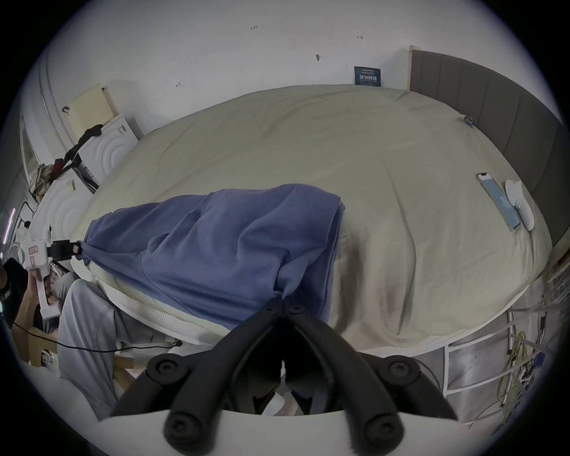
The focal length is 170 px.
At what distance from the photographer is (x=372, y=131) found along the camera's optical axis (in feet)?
0.947

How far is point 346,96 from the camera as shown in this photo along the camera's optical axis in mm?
465

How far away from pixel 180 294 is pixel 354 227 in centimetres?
20.0

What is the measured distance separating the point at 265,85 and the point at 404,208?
3.722 ft

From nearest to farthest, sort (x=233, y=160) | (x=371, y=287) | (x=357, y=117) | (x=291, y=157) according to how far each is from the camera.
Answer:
1. (x=371, y=287)
2. (x=291, y=157)
3. (x=233, y=160)
4. (x=357, y=117)

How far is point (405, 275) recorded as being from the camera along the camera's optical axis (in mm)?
139

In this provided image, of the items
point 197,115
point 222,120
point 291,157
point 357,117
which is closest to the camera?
point 291,157

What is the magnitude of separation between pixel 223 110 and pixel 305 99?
1.245ft

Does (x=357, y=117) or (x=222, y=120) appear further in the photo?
(x=222, y=120)

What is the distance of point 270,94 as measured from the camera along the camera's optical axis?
647 millimetres

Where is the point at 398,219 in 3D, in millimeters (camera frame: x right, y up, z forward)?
(136, 11, 173)

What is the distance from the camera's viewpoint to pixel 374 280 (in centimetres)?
14.3

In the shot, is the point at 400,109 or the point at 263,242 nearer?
the point at 263,242

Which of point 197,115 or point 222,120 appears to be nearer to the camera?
point 222,120

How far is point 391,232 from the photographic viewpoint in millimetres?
167

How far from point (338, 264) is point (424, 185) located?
0.630ft

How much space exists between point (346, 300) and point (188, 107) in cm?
148.6

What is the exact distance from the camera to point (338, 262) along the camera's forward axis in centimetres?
16.0

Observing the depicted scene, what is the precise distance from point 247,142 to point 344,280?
0.333 meters

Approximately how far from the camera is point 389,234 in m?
0.166

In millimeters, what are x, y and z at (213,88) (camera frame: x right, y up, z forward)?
(-490, 958, 826)

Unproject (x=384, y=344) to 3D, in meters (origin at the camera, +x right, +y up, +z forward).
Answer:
(0.095, -0.112, 0.118)

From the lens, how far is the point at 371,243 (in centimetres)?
16.4
